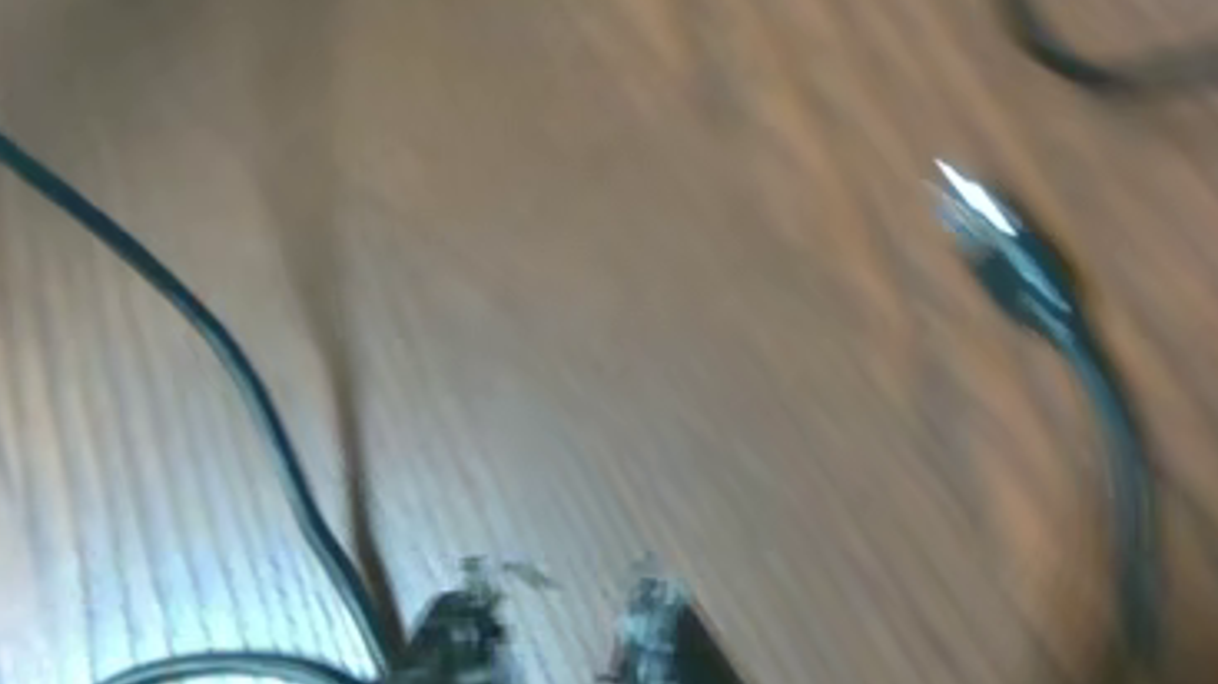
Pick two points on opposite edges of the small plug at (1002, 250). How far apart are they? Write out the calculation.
Real span: about 3.9 cm
Edge pixels: (939, 187), (1080, 328)
Span in pixels = sqrt((1080 - 939)^2 + (328 - 187)^2) = 199 px
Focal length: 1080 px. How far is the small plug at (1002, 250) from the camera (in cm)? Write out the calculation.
Distance = focal length * real span / span in pixels = 1080 * 3.9 / 199 = 21.2 cm
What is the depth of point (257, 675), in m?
0.219
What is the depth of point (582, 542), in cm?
21.3
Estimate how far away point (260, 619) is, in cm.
22.4
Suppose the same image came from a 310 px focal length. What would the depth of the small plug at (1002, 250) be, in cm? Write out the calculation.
Distance = focal length * real span / span in pixels = 310 * 3.9 / 199 = 6.1 cm
